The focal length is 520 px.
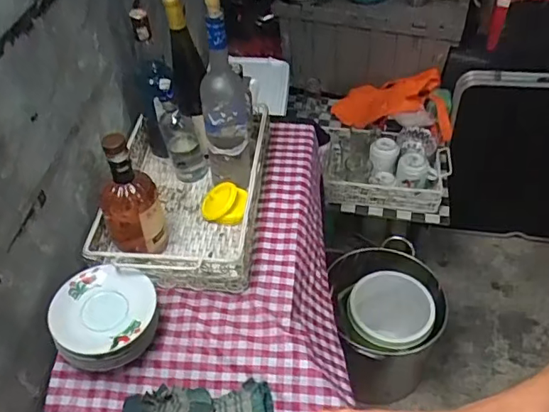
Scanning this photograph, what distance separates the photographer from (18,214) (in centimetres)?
66.6

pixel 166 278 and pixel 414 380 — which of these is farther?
pixel 414 380

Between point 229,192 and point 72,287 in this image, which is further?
point 229,192

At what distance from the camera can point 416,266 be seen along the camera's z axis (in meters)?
1.474

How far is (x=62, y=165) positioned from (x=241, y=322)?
0.360 metres

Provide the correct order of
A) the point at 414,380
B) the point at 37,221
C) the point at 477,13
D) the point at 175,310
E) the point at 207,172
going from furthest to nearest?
the point at 477,13 > the point at 414,380 > the point at 207,172 > the point at 175,310 > the point at 37,221

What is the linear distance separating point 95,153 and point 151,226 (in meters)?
0.166

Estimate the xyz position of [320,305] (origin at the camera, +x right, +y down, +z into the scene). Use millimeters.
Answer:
(81, 173, 907)

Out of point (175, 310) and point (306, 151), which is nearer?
point (175, 310)

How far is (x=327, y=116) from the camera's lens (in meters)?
1.692

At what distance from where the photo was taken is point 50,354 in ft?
2.426

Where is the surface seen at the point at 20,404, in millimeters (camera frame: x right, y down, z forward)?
(-354, 277, 713)

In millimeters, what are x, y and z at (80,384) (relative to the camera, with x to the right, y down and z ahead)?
(-282, 260, 747)

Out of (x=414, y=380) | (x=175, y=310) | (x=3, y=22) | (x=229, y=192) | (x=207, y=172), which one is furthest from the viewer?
(x=414, y=380)

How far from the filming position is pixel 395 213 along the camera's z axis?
146.6 centimetres

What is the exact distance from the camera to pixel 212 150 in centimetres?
91.1

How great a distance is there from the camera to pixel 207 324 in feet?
2.606

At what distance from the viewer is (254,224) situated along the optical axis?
3.036 feet

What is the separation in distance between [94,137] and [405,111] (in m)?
1.046

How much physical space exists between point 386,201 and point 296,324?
708mm

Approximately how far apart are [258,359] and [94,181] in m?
0.403

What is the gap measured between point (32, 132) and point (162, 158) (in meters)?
0.372

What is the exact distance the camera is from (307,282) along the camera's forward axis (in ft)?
2.926
